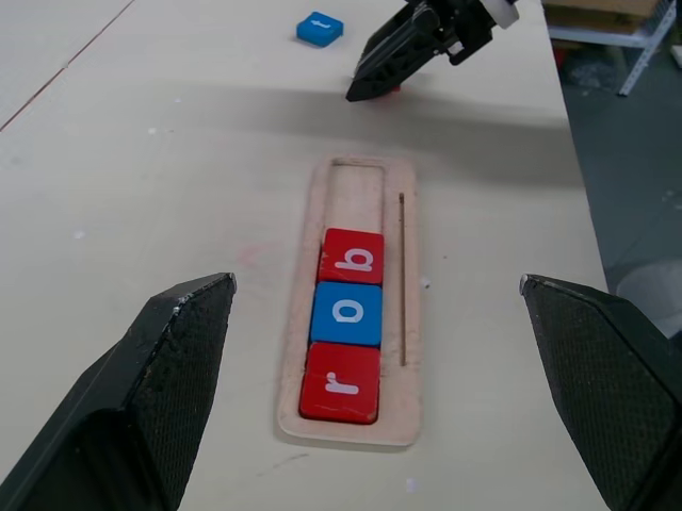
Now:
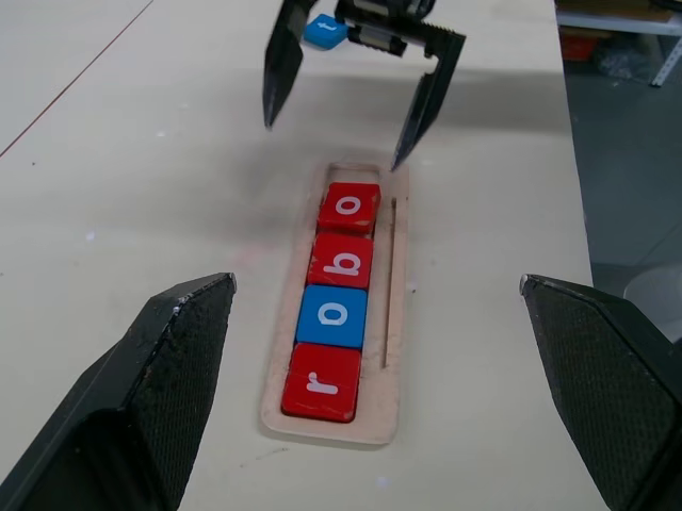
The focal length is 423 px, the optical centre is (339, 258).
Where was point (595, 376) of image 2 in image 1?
on the gripper
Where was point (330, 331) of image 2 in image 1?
[347, 329]
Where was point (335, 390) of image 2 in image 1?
[355, 390]
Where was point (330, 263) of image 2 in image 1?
[342, 259]
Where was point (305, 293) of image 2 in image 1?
[316, 290]
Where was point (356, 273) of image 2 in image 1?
[369, 268]
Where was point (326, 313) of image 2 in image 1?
[341, 310]
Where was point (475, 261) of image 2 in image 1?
[487, 255]
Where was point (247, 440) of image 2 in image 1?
[265, 446]
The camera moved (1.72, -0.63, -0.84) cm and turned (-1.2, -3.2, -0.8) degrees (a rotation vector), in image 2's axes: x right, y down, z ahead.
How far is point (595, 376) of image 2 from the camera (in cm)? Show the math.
In image 1: it moves with the camera, so can't triangulate
Depth ≈ 7.3 cm
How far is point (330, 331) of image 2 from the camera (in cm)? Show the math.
In image 1: (347, 329)
Lens distortion: small
Corrected for the turn = (347, 329) rotated by (1.2, 3.2, 0.8) degrees = (370, 320)
Shift in x = 370 - 330 = 40 px
Pixels from centre = 370 - 339 = 31 px
Depth = (focal length × move right - pixels from centre × move ahead) / shift = (423 × 1.72 - 31 × (-0.84)) / 40 = (727.56 - (-26.04)) / 40 = 753.6 / 40 = 18.8 cm
